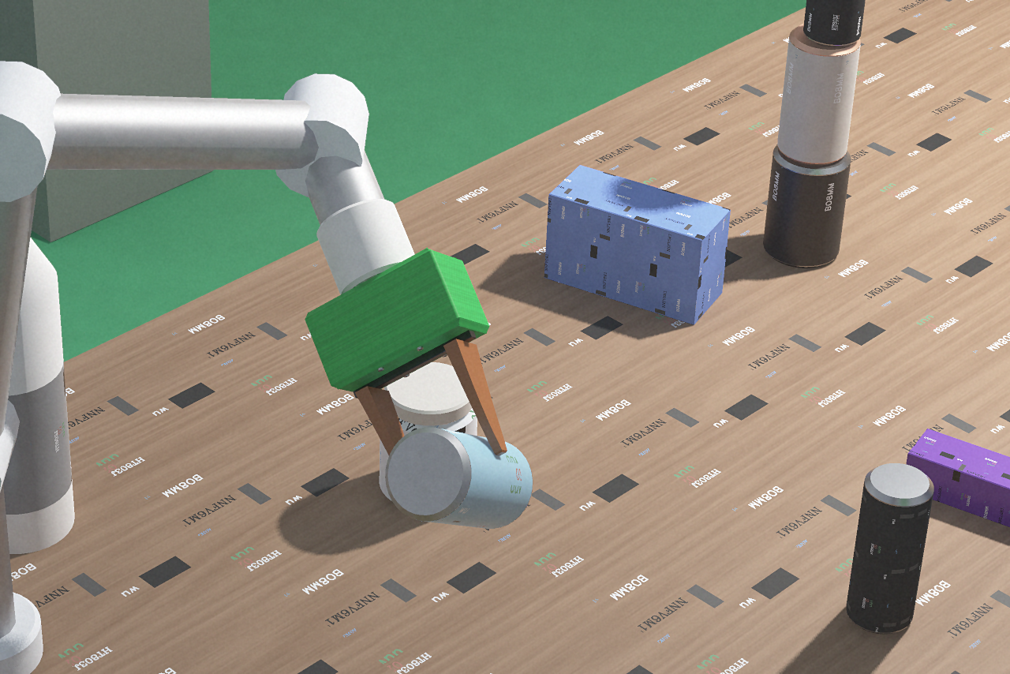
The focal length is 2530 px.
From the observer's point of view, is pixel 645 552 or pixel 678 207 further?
pixel 678 207

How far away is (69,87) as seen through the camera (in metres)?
3.572

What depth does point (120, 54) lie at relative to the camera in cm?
361.6

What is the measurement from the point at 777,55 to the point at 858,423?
698 millimetres

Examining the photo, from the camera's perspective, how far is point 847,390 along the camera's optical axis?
2.268 metres

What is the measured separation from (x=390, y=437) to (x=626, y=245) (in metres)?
0.564

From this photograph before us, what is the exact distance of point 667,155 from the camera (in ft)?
8.562

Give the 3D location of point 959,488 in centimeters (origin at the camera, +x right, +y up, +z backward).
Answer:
(38.0, -12.6, -211.6)

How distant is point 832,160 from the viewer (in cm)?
237.9

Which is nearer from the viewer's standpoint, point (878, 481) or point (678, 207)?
point (878, 481)

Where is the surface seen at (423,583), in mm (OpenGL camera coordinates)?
(-65, -197, -2020)

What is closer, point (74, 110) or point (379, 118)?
point (74, 110)

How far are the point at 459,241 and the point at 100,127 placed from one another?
0.789 metres

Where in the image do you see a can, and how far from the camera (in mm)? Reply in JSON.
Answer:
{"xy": [805, 211], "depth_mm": 2397}

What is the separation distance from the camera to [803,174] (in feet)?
7.798

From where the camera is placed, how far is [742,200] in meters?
2.541

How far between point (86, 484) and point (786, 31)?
1103 mm

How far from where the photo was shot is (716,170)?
258.9 centimetres
